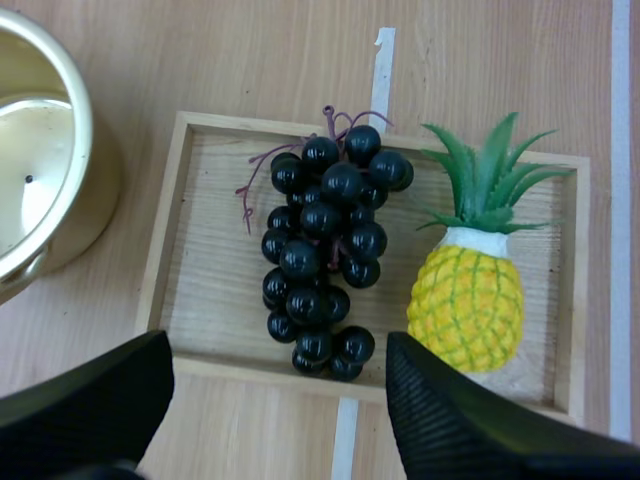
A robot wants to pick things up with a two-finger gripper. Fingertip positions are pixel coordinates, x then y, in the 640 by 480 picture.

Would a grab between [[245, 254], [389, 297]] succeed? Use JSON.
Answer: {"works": true}

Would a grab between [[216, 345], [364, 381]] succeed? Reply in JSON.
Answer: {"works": false, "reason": "slips"}

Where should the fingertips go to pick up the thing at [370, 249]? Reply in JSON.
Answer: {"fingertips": [[262, 211], [395, 249]]}

